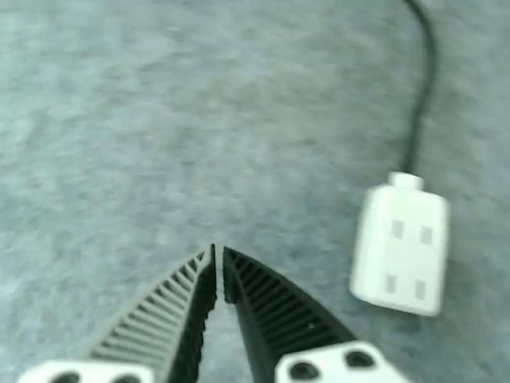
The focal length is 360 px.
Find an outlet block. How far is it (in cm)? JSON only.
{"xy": [400, 248], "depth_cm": 14.2}
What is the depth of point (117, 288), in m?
0.163
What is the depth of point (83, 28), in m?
0.184
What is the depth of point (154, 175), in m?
0.170
